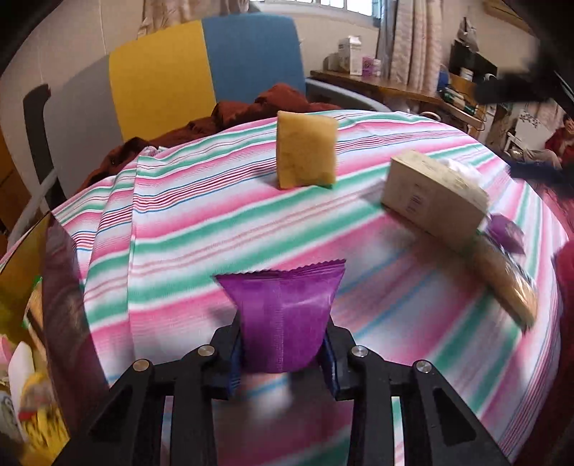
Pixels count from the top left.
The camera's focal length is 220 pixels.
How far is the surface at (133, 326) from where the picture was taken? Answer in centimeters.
11.2 centimetres.
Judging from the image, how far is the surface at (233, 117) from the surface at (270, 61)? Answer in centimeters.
44.0 centimetres.
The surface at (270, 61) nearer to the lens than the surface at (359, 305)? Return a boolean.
False
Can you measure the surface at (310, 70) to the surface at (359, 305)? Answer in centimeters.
130.7 centimetres.
